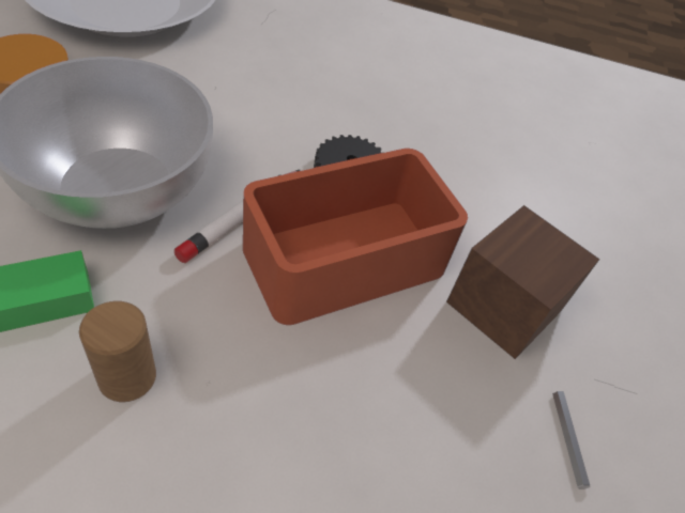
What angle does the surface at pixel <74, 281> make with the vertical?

Approximately 90 deg

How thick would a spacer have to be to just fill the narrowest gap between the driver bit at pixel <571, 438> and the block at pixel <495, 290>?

Approximately 2.5 cm

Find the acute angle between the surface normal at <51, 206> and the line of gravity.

Approximately 81 deg

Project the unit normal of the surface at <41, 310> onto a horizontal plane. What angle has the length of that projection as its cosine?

Approximately 0 deg

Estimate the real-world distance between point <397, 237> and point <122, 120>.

Approximately 19.1 cm

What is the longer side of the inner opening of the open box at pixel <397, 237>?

Approximately 9.7 cm

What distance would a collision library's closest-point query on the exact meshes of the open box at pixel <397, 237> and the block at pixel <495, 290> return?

Approximately 1.3 cm

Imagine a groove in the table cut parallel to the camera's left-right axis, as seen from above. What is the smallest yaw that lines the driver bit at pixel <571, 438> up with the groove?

Approximately 88 deg

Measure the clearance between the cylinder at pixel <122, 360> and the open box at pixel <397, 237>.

Approximately 6.3 cm

